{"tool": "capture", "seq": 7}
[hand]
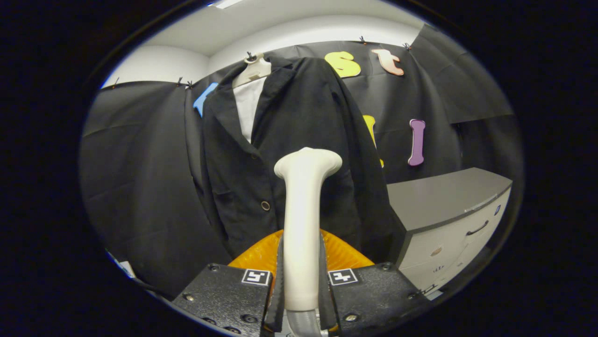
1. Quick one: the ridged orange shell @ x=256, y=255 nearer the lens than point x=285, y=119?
Yes.
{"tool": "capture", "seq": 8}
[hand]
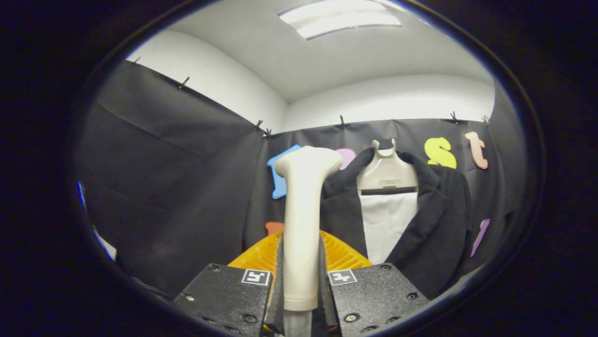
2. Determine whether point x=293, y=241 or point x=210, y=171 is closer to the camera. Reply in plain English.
Point x=293, y=241 is closest.
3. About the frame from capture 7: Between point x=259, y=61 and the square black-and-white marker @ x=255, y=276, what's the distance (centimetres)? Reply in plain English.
Estimated: 50.7 centimeters.
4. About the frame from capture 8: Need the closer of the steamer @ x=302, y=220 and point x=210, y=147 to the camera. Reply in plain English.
The closer one is the steamer @ x=302, y=220.
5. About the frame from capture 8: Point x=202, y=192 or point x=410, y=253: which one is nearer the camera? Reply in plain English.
Going with point x=410, y=253.
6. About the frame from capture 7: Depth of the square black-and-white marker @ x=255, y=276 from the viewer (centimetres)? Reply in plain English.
I'd estimate 5.7 centimeters.
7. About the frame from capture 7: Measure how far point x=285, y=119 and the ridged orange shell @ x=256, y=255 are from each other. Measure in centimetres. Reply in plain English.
Looks like 27.4 centimeters.
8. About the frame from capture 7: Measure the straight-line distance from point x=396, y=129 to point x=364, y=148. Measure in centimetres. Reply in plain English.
Around 55.2 centimeters.
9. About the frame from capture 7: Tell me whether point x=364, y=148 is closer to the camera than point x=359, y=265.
No.
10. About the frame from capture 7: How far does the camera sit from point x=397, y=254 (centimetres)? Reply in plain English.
Point x=397, y=254 sits about 22.3 centimeters away.
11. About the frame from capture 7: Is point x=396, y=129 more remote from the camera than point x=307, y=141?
Yes.
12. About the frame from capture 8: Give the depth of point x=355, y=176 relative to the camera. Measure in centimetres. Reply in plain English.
Its depth is about 27.9 centimeters.
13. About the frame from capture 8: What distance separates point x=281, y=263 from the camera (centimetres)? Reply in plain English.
8.1 centimeters from the camera.
